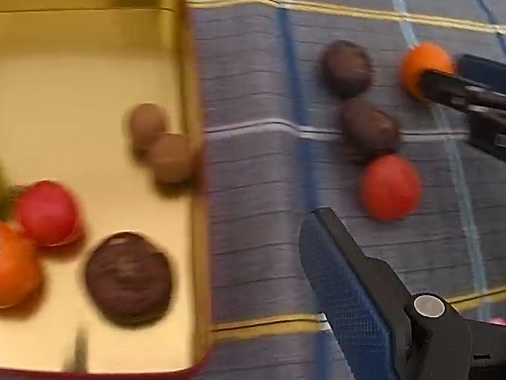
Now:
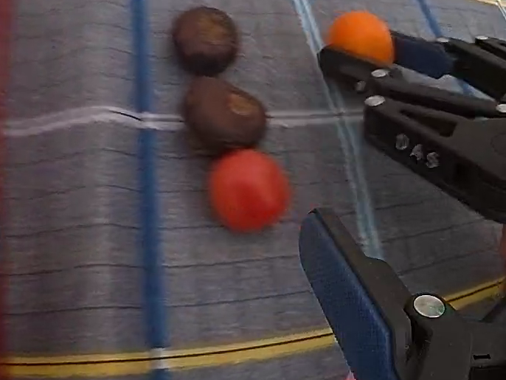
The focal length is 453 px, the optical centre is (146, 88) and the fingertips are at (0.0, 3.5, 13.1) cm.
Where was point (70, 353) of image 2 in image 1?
[261, 316]
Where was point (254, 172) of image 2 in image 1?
[397, 174]
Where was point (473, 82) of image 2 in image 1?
out of view
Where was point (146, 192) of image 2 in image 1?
[309, 189]
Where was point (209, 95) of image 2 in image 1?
[361, 113]
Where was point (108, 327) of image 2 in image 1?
[291, 293]
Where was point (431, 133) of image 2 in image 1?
out of view
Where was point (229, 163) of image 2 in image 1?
[377, 167]
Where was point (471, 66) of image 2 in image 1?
out of view
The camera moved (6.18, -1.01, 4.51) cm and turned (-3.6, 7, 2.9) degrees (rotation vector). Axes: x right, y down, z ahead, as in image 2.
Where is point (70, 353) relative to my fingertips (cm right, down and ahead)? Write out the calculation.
Match in image 1: (261, 316)
Lens distortion: too large to triangulate
Estimated depth ≈ 14.7 cm
Right of the camera ≈ -2.8 cm
Down from the camera ≈ 9.9 cm
From the fingertips = (right, down, depth) - fingertips = (-2.8, 9.9, 14.7) - (0.0, 3.5, 13.1) = (-2.8, 6.4, 1.6) cm
If I closed now, would that point be between the fingertips? no
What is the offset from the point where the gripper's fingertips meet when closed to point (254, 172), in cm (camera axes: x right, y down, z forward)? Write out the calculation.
Match in image 1: (397, 174)
Lens distortion: too large to triangulate
Estimated depth ≈ 17.1 cm
Right of the camera ≈ 4.2 cm
Down from the camera ≈ 3.3 cm
From the fingertips = (right, down, depth) - fingertips = (4.2, 3.3, 17.1) - (0.0, 3.5, 13.1) = (4.2, -0.2, 4.0) cm
If I closed now, would that point be between the fingertips? no
